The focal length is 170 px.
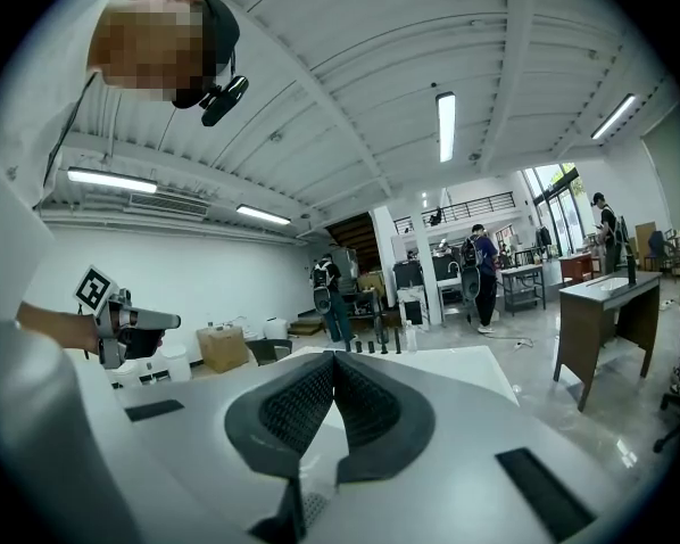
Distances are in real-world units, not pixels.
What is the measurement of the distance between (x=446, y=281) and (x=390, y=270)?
49.96 inches

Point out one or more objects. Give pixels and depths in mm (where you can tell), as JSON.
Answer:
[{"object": "brown counter", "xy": [610, 299]}, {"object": "cardboard box", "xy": [223, 347], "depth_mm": 2191}, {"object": "white bathtub", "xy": [467, 377], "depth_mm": 723}]

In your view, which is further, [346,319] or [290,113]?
[346,319]

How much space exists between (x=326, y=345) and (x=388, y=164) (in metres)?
3.278

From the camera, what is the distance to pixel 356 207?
136.52 inches

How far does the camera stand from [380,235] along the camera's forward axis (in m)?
3.596

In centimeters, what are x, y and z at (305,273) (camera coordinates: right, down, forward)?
(-105.3, 5.5, 511.1)

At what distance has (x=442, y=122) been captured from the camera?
4.043 feet

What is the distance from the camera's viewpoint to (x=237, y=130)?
4.242 ft

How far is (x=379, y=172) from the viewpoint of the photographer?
232.2 centimetres

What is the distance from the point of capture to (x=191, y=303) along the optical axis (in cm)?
242.0

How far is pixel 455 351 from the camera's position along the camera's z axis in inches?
36.45

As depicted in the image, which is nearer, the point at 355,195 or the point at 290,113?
the point at 290,113

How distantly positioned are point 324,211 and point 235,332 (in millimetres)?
3061

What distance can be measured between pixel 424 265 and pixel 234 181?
332.7 cm

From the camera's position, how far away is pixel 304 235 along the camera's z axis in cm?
408.7

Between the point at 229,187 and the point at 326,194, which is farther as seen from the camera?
the point at 326,194

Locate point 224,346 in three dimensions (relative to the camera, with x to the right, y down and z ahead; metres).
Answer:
(-1.762, 1.159, 2.204)
